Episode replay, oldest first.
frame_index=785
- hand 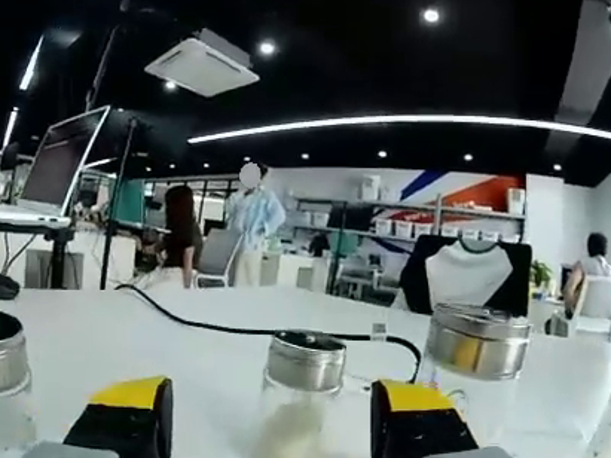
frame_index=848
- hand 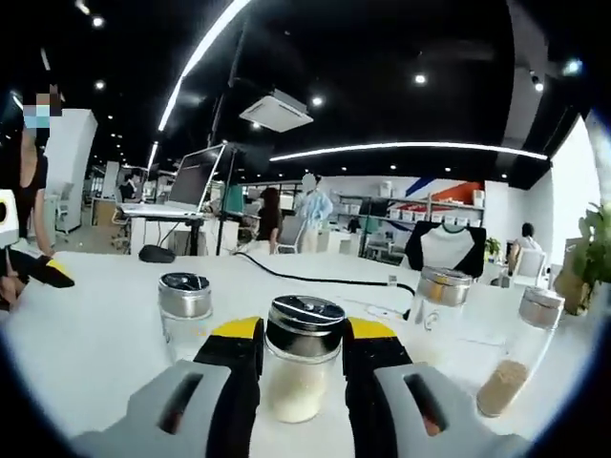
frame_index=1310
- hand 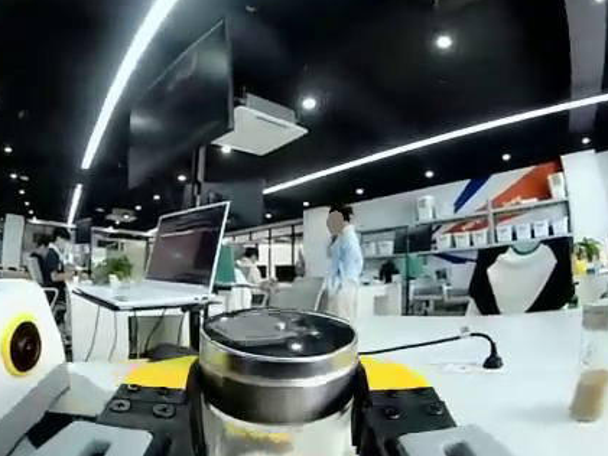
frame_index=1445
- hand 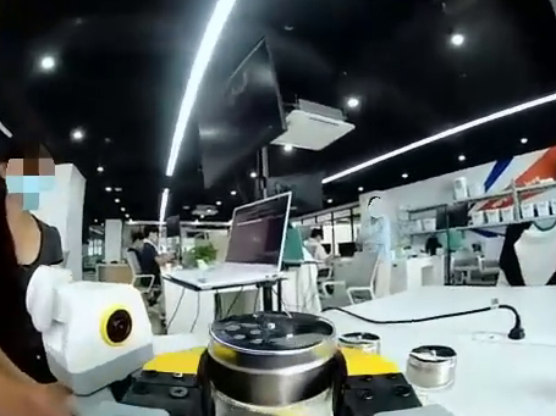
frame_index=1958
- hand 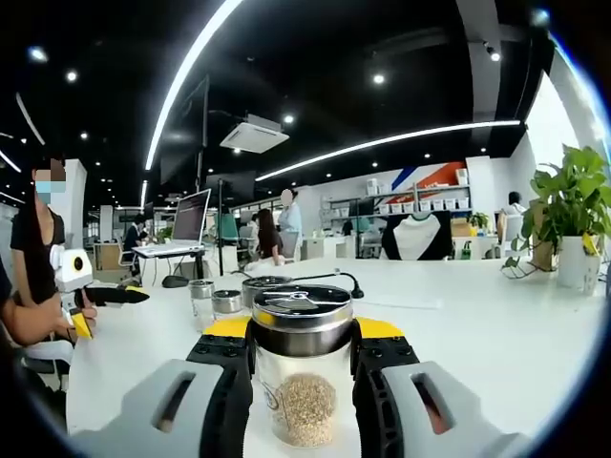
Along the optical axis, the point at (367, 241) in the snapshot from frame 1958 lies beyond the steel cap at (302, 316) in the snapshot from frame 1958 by 174.6 in.
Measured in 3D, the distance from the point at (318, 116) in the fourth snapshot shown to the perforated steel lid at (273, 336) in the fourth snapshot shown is 123.5 in.
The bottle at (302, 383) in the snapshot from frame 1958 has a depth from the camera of 3.1 in.
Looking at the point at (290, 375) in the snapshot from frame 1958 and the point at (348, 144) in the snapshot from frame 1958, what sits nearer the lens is the point at (290, 375) in the snapshot from frame 1958.
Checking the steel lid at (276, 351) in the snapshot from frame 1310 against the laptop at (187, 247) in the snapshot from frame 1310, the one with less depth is the steel lid.
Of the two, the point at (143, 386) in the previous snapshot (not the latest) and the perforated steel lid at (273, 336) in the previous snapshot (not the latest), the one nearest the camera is the point at (143, 386) in the previous snapshot (not the latest).
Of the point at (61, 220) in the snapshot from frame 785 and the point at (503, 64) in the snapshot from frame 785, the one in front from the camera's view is the point at (61, 220) in the snapshot from frame 785.
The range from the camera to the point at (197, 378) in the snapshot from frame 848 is 1.9 in.
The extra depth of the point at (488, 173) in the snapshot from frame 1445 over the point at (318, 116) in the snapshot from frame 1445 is 34.1 in.
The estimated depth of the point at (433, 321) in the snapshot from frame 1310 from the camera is 37.1 in.
